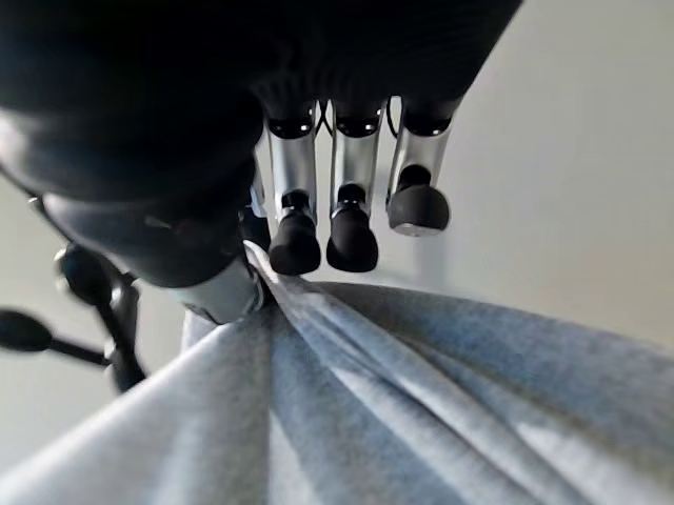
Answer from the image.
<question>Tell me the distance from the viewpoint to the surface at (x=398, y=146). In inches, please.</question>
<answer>It's roughly 4.9 inches from the lens.</answer>
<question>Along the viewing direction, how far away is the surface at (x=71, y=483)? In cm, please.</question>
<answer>It's 7.9 centimetres away.</answer>
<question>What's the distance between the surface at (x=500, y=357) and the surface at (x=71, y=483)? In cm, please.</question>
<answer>They're about 11.9 centimetres apart.</answer>
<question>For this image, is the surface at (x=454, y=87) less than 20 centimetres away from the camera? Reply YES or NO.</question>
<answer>YES</answer>
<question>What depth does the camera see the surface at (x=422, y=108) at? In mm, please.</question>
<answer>It's about 106 millimetres away.</answer>
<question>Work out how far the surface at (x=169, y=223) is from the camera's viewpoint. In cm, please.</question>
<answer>Roughly 6.8 centimetres.</answer>
